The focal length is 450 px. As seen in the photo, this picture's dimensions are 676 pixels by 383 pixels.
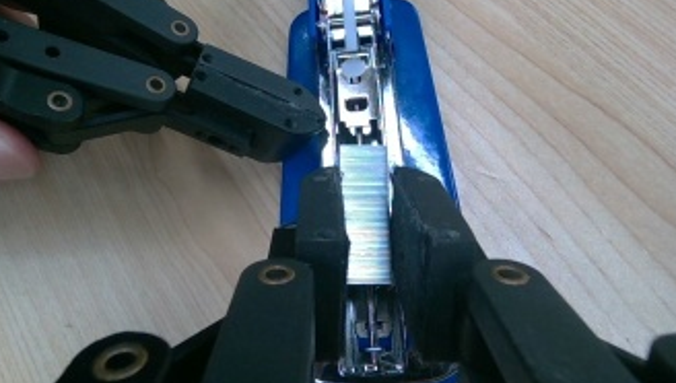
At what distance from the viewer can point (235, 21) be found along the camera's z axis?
18.2cm

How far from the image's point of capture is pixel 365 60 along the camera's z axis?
0.121m

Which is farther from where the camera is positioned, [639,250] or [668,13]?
[668,13]

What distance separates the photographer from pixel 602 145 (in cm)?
14.9

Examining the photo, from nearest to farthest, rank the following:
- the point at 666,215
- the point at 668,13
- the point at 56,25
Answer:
the point at 56,25 → the point at 666,215 → the point at 668,13

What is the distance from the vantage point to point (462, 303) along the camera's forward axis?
2.81 inches

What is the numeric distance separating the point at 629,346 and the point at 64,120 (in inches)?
6.34

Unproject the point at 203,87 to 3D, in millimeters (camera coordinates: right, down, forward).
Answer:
(-35, -27, 116)

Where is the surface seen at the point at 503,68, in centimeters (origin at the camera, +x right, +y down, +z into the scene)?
(6.0, -4.4, 16.2)

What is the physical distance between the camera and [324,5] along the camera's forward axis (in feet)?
0.462

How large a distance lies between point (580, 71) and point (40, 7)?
0.170 m

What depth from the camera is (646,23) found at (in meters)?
0.161

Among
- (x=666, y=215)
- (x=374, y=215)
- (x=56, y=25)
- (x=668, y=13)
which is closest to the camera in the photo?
(x=374, y=215)

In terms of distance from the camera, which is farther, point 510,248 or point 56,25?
point 510,248

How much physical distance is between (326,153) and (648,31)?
12.9 cm

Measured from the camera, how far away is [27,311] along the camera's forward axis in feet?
0.507

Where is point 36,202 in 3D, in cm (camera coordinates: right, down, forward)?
(-11.5, 0.4, 16.8)

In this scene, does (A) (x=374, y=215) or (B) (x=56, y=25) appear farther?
(B) (x=56, y=25)

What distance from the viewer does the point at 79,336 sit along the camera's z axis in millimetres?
150

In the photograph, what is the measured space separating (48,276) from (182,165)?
0.201ft

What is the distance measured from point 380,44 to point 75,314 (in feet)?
0.443

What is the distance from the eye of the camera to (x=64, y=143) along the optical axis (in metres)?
0.110
